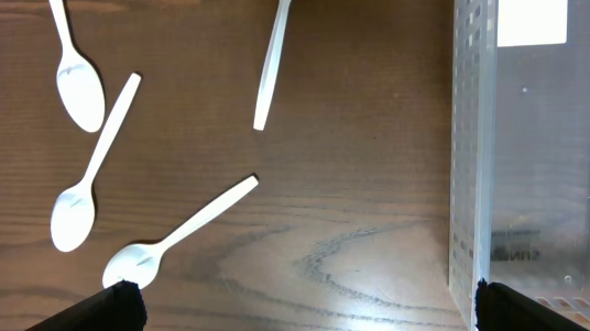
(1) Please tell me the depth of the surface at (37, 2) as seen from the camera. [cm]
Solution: 30.1 cm.
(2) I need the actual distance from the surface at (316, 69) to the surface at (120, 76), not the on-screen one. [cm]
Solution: 16.1 cm.
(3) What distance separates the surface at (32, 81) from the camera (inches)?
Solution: 12.1 in.
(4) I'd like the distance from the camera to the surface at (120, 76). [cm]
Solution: 29.8 cm.
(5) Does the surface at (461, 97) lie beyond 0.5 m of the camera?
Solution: No.
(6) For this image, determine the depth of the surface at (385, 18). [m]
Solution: 0.271 m.
